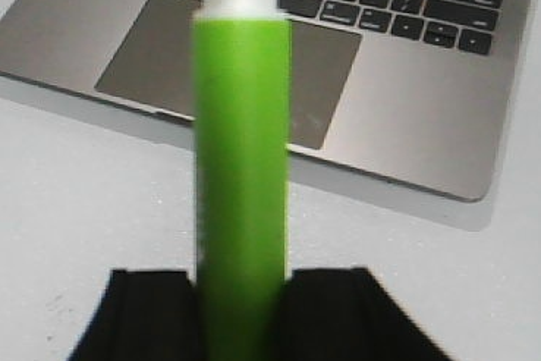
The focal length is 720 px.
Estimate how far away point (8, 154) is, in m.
0.41
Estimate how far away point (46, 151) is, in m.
0.41
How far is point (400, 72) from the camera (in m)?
0.40
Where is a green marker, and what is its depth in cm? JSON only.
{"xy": [241, 30], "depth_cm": 10.1}
